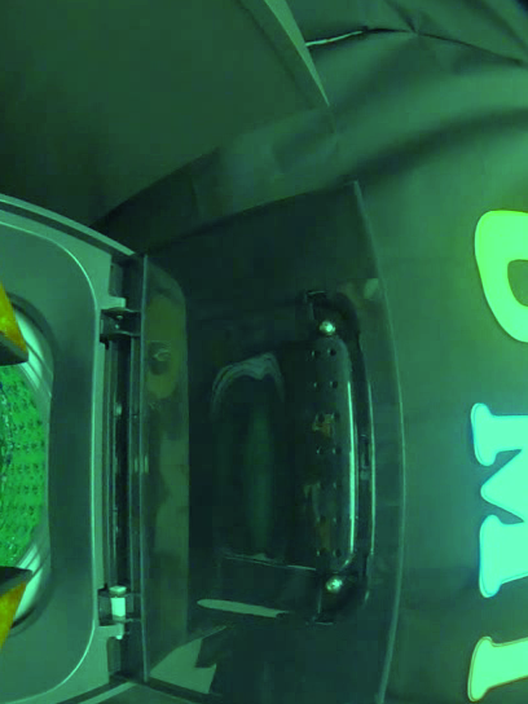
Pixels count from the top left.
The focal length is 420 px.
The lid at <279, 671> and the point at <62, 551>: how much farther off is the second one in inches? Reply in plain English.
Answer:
Relative to the lid at <279, 671>, the point at <62, 551> is further back by 1.3 inches.
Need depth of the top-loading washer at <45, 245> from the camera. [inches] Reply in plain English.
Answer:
The estimated depth of the top-loading washer at <45, 245> from the camera is 10.7 inches.
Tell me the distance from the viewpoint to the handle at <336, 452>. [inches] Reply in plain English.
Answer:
The camera is separated from the handle at <336, 452> by 9.0 inches.
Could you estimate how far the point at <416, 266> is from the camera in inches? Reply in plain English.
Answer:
The point at <416, 266> is at a depth of 31.0 inches.
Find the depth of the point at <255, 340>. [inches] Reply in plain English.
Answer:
In camera coordinates, the point at <255, 340> has a depth of 11.0 inches.
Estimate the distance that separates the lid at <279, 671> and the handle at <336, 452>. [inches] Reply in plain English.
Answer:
The distance separating the lid at <279, 671> and the handle at <336, 452> is roughly 5.6 inches.
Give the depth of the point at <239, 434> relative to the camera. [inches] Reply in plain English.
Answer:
The point at <239, 434> has a depth from the camera of 10.4 inches.
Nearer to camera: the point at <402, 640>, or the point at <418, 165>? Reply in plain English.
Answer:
Of the point at <402, 640> and the point at <418, 165>, the one in front from the camera's view is the point at <402, 640>.
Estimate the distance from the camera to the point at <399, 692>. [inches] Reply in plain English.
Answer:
From the lens, the point at <399, 692> is about 24.8 inches away.
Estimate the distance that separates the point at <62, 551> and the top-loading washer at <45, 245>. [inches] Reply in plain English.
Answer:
The Euclidean distance from the point at <62, 551> to the top-loading washer at <45, 245> measures 9.0 inches.
